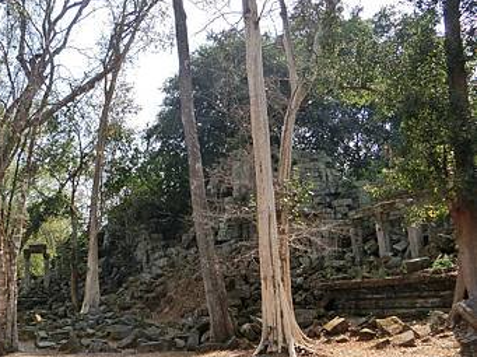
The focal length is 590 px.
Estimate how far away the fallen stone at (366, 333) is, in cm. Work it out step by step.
Opposite edges: (357, 334), (376, 334)
Real span: about 34.9 cm
Span in pixels = 376 - 357 = 19 px
Distance from the camera = focal length * real span / span in pixels = 590 * 34.9 / 19 = 1083.7 cm
